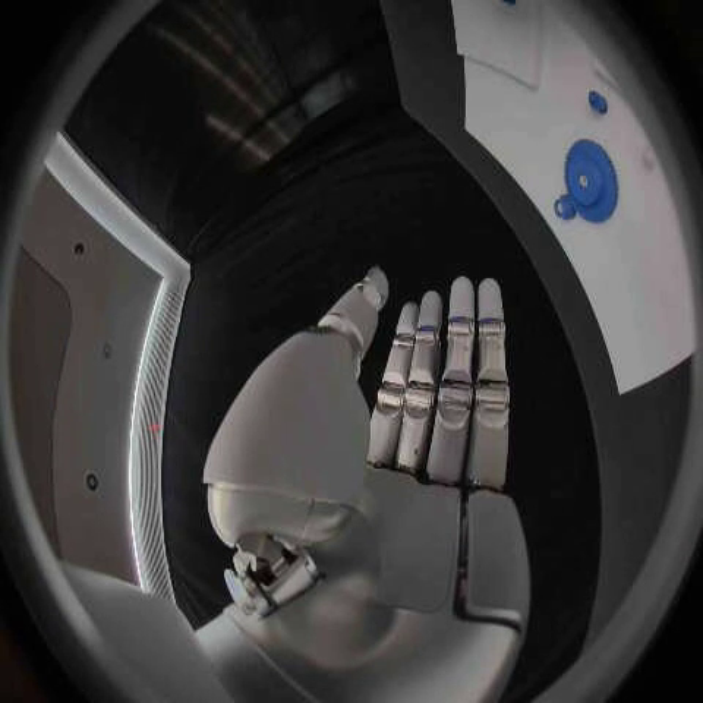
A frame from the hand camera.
Tell me the distance from the viewpoint to the spot at pixel [207, 254]. Measure in centimeters. Reply in plain English.
Answer: About 117.5 cm.
the depth at the spot at pixel [180, 270] in centimeters? Reply in plain English.
Answer: Roughly 110.6 cm from the viewpoint.
distance from camera to the spot at pixel [189, 445] in centimeters? Reply in plain English.
Answer: Its depth is about 82.5 cm.
How much farther into the scene does the spot at pixel [211, 237] lie than the spot at pixel [213, 400] in centimeters? Reply in plain English.
Answer: About 28.3 cm further away.
Need depth of the spot at pixel [488, 166] from the camera. Measure in centimeters. Reply in plain English.
Answer: Roughly 21.2 cm.
